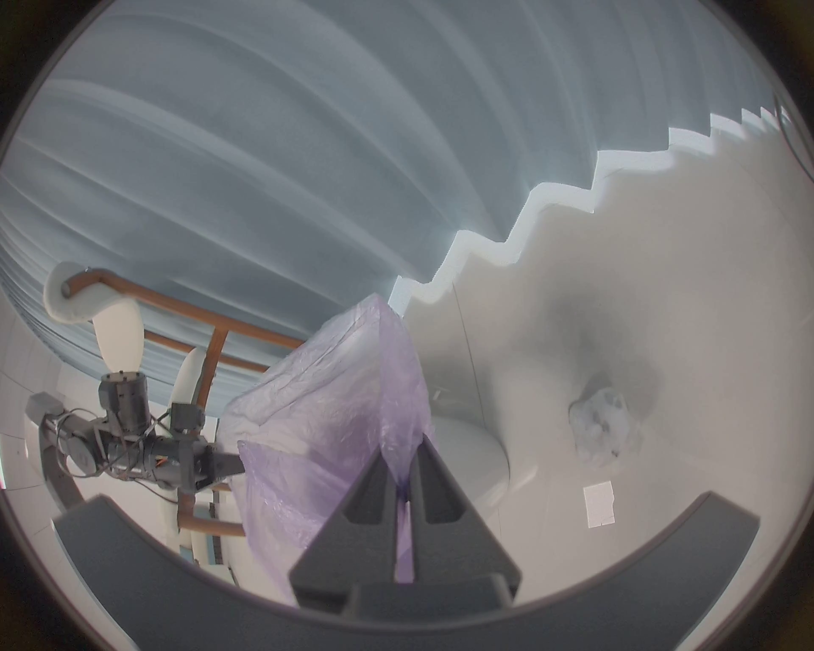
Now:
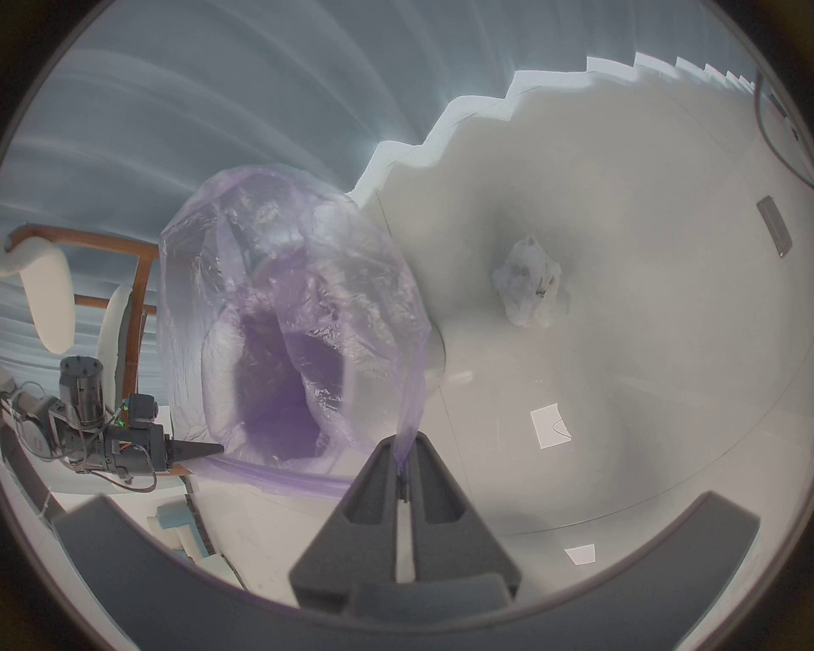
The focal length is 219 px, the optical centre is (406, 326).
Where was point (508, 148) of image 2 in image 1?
[594, 250]
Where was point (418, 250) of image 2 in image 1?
[493, 364]
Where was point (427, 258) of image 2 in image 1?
[502, 375]
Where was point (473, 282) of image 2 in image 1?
[547, 409]
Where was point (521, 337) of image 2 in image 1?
[585, 474]
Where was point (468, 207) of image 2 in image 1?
[550, 322]
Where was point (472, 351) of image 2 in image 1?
[534, 480]
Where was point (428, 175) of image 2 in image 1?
[508, 276]
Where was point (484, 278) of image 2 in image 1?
[559, 407]
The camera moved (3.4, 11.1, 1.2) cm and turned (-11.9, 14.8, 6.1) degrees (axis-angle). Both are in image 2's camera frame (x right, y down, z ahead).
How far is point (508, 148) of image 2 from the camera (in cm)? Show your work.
In image 1: (594, 250)
Lens distortion: too large to triangulate
Depth ~ 32.3 cm
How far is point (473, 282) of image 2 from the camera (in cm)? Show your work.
In image 1: (547, 409)
Lens distortion: too large to triangulate
Depth ~ 33.8 cm
